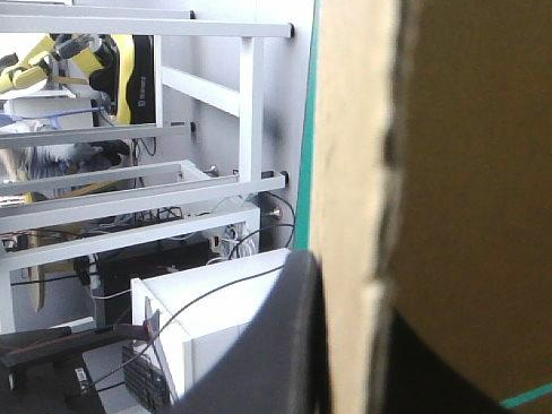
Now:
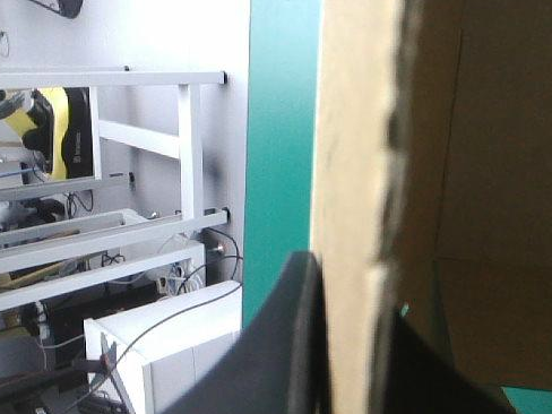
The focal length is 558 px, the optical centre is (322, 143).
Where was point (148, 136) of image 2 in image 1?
[209, 89]
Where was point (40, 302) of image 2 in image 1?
[92, 255]
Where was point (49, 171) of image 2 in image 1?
[114, 113]
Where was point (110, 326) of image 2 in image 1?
[156, 289]
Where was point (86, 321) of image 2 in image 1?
[133, 281]
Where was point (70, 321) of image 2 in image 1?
[120, 274]
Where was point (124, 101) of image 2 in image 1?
[189, 47]
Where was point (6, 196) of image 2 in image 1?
[71, 138]
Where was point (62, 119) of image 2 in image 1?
[127, 63]
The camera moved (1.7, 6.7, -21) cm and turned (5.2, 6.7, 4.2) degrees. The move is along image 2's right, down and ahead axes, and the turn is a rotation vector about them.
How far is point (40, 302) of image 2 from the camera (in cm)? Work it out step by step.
Match in image 1: (92, 255)
Lens distortion: small
Without the rotation = (92, 255) rotated by (-5.2, -6.7, -4.2) degrees = (16, 338)
Shift in y = 338 - 302 = 36 px
Pixels from centre = 338 - 143 = 195 px
Depth = (focal length · move down - pixels from centre · move ahead) / shift = (558 · 6.7 - 195 · (-21)) / 36 = (3738.6 - (-4095)) / 36 = 7833.6 / 36 = 217.6 cm
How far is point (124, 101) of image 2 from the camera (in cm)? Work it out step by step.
Match in image 1: (189, 47)
Lens distortion: small
Without the rotation = (189, 47) rotated by (-5.2, -6.7, -4.2) degrees = (115, 109)
Shift in x = 115 - 124 = -9 px, too small to triangulate
Depth ≈ 329.6 cm
